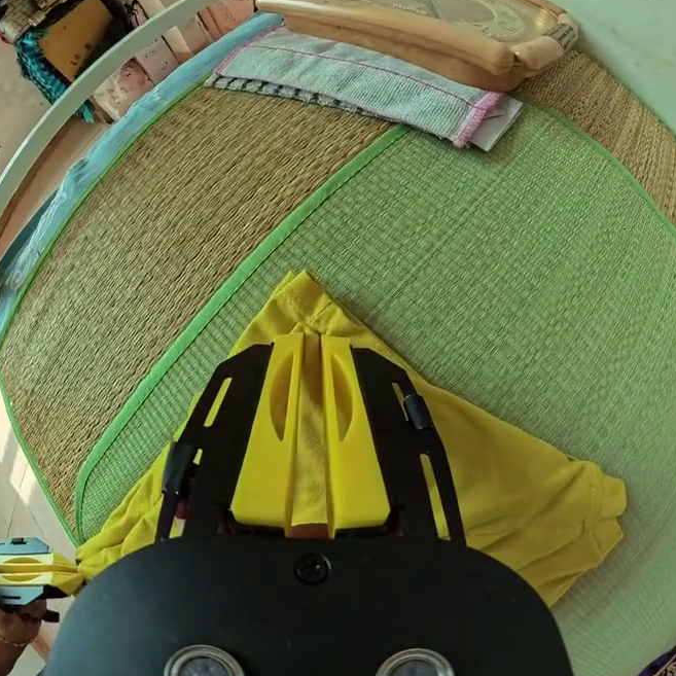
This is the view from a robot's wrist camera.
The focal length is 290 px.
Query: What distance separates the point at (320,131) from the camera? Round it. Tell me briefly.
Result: The depth of the point at (320,131) is 0.24 meters.
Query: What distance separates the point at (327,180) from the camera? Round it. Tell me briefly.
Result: The depth of the point at (327,180) is 0.22 meters.
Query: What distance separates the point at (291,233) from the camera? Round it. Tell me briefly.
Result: The depth of the point at (291,233) is 0.22 meters.
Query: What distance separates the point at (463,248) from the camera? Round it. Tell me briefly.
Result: The depth of the point at (463,248) is 0.21 meters.
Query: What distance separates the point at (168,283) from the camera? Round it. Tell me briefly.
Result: The depth of the point at (168,283) is 0.23 meters.
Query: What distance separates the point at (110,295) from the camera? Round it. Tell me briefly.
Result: The depth of the point at (110,295) is 0.23 meters.
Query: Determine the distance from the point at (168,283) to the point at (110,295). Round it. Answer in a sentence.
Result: The segment joining the point at (168,283) and the point at (110,295) has a length of 0.08 meters.
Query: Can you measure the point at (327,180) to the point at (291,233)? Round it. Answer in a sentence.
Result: Measured point to point, the point at (327,180) and the point at (291,233) are 0.06 meters apart.
